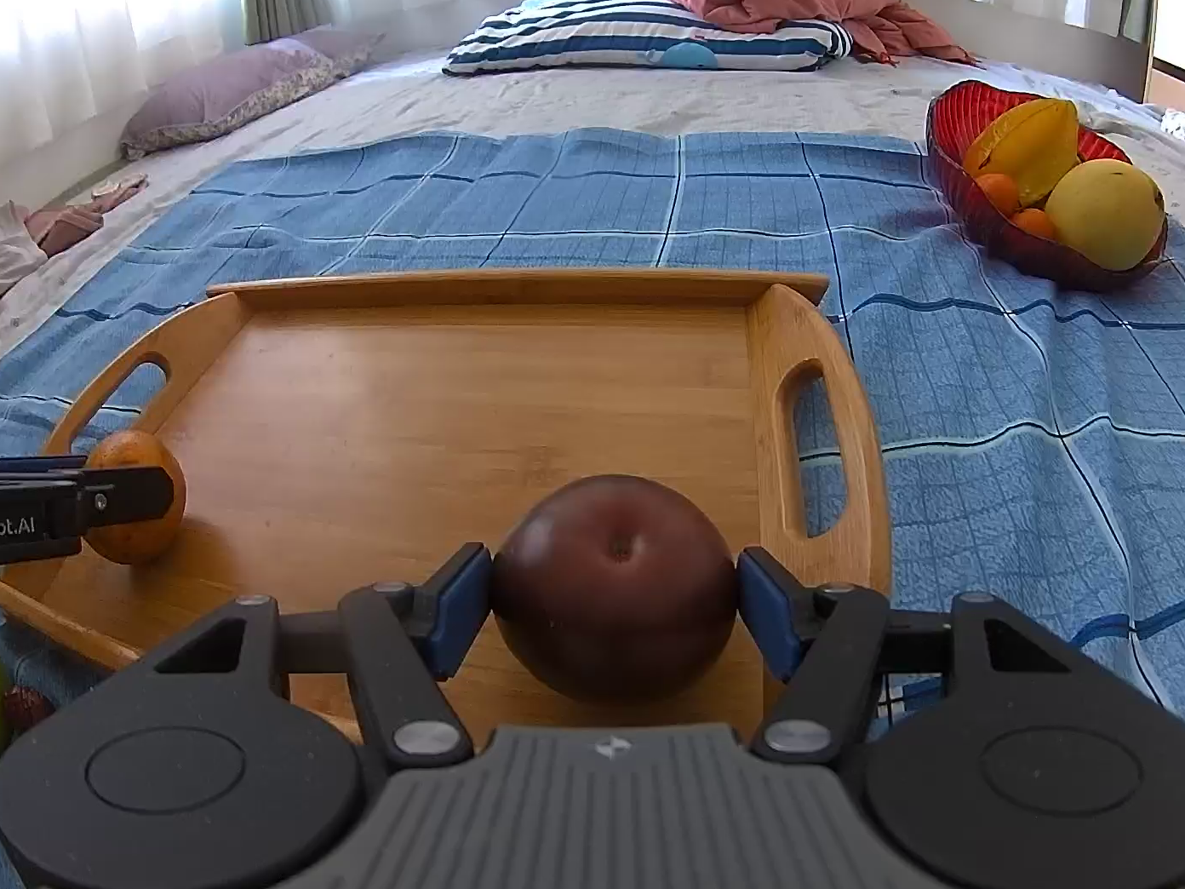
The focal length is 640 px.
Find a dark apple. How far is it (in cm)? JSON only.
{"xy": [615, 583], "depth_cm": 11.9}
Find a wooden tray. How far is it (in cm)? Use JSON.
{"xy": [350, 430], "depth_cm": 26.2}
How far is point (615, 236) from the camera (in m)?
0.406
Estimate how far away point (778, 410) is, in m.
0.245
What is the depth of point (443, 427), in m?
0.260
